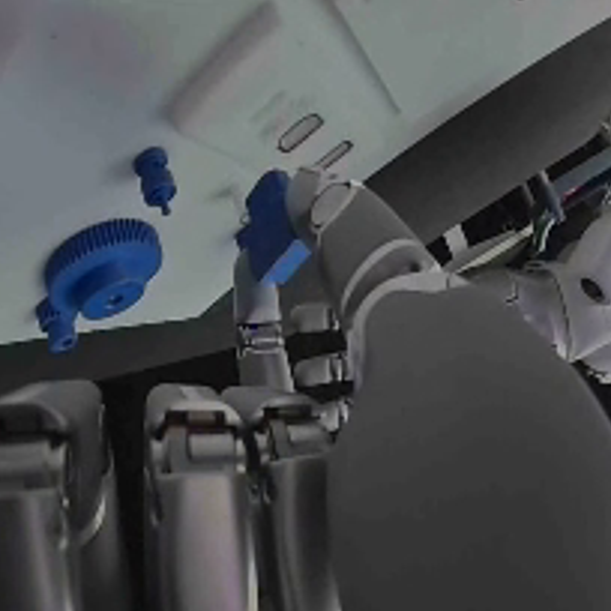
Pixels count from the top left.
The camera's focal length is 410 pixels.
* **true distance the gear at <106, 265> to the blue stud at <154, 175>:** 5.4 centimetres
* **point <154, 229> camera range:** 20.0 centimetres
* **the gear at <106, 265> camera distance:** 18.2 centimetres
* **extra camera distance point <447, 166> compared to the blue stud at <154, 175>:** 19.9 centimetres
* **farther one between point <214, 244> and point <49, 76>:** point <214, 244>
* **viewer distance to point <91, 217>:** 16.6 centimetres
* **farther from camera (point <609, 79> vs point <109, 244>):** point <609, 79>
